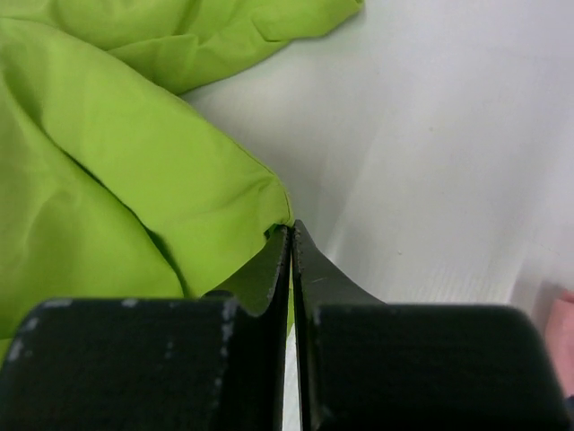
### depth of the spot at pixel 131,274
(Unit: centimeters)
~21.3 cm

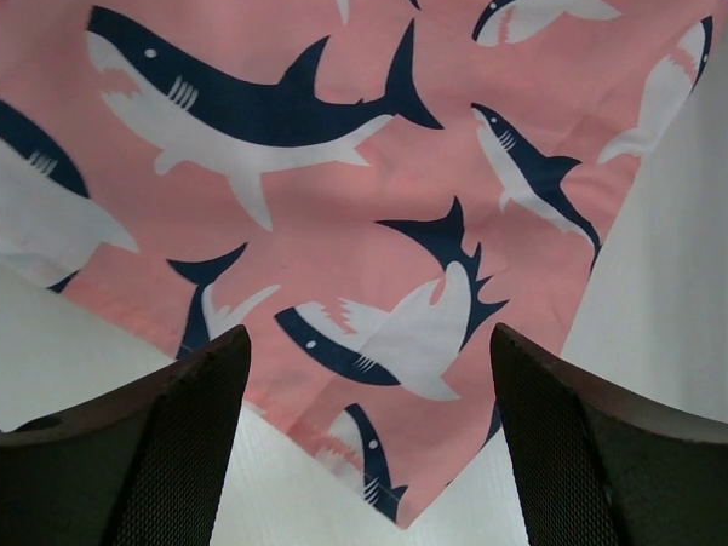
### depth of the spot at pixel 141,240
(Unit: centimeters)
~22.3 cm

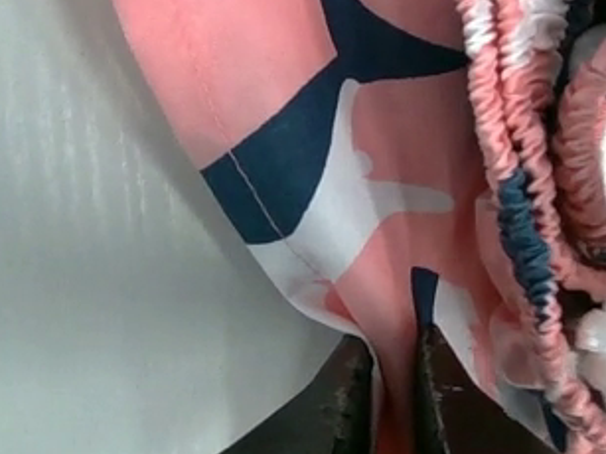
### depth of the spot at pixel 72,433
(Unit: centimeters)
~13.6 cm

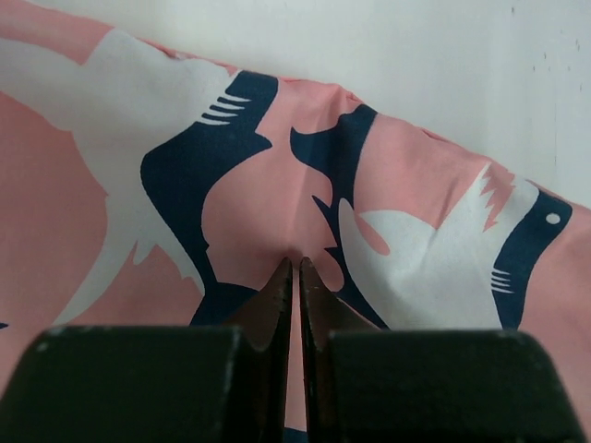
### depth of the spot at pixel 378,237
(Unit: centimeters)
~15.8 cm

